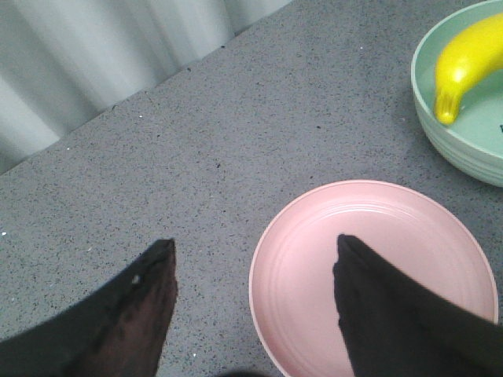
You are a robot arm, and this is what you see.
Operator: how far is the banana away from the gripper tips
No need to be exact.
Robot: around 29 cm
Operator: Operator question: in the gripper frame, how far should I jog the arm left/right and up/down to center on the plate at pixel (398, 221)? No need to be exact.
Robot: 14 cm to the right; 10 cm down
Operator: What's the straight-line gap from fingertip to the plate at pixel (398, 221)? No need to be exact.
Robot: around 28 cm
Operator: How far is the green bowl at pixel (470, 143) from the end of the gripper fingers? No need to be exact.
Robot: around 25 cm
